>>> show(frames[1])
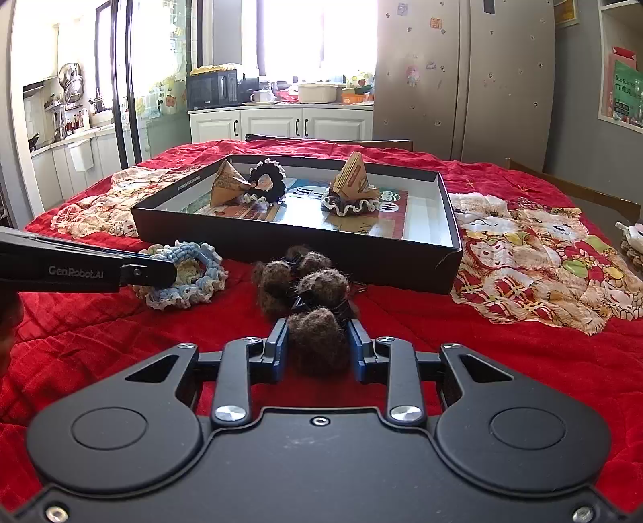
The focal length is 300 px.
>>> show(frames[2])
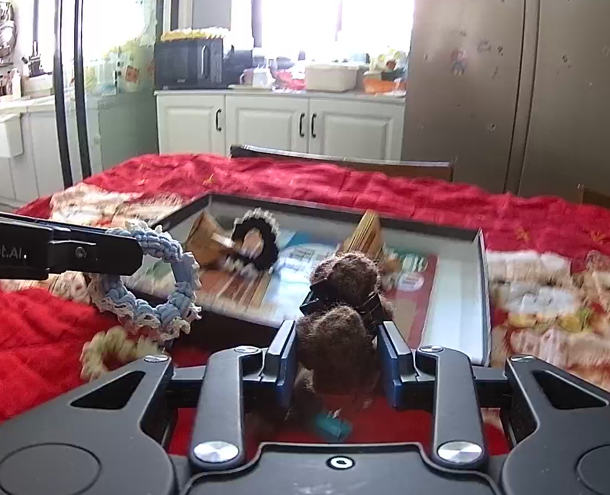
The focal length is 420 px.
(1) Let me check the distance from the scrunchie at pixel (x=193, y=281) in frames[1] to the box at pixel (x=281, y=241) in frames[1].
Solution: Close to 7.7 centimetres.
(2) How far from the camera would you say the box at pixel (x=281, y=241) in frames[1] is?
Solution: Its depth is about 23.5 centimetres.
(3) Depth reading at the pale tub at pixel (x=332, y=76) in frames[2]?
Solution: 185.1 centimetres from the camera.
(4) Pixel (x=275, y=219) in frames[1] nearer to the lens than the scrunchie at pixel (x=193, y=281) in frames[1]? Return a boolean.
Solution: false
